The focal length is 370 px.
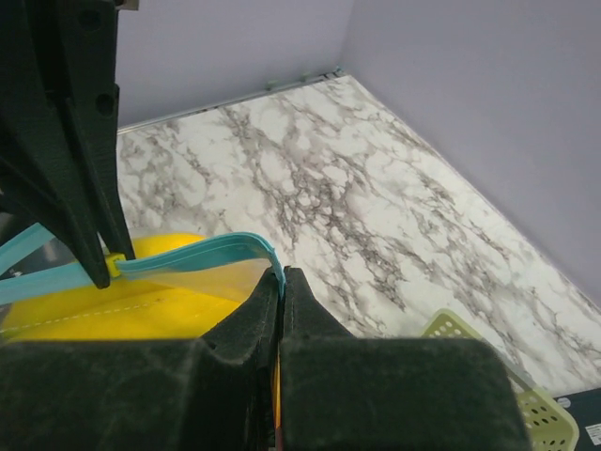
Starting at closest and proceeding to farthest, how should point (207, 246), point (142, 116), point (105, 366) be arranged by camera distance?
point (105, 366) → point (207, 246) → point (142, 116)

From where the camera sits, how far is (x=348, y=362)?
3.2cm

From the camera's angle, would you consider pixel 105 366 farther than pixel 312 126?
No

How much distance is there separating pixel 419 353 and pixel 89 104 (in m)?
0.170

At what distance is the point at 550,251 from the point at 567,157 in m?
0.187

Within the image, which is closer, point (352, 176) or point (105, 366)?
point (105, 366)

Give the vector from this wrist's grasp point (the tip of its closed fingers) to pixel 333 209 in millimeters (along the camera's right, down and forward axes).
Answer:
(62, -55, 528)

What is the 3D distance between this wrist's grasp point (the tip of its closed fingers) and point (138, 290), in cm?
9.4

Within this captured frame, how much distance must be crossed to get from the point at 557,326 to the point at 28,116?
2.449 feet

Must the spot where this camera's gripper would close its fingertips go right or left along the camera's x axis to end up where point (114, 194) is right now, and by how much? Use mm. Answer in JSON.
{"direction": "left", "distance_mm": 81}

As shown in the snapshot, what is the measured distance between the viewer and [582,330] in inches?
24.39

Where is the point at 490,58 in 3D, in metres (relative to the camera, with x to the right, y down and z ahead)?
(0.339, -0.306, 0.658)

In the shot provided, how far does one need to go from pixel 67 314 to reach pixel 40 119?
105 millimetres

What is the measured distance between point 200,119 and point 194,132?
0.043 meters

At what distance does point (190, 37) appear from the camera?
692 mm

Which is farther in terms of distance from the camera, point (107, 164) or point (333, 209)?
point (333, 209)

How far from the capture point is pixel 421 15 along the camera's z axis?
736 millimetres

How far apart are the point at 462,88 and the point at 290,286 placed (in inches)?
29.37

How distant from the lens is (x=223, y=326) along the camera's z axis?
0.087 metres

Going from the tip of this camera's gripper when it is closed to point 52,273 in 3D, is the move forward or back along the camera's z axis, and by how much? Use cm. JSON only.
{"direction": "forward", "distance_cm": 3.6}

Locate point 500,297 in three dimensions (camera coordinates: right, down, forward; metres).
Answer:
(0.340, 0.119, 0.629)

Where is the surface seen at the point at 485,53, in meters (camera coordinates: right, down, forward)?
(0.332, -0.318, 0.661)

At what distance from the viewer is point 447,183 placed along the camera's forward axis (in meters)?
0.770

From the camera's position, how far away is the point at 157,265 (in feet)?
0.532

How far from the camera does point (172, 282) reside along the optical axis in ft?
0.599

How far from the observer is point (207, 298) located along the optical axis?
0.637ft

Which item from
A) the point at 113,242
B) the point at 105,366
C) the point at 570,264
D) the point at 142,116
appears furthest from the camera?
the point at 142,116
